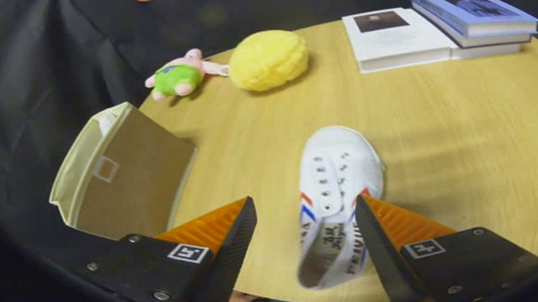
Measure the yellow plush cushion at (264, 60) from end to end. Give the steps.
Real span ≈ 14.2 cm
Opposite edges: (229, 72), (307, 46)
Span in pixels = sqrt((307 - 229)^2 + (72 - 46)^2) = 82 px
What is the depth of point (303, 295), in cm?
18.1
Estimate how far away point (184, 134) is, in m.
0.457
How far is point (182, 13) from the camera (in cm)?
65.9
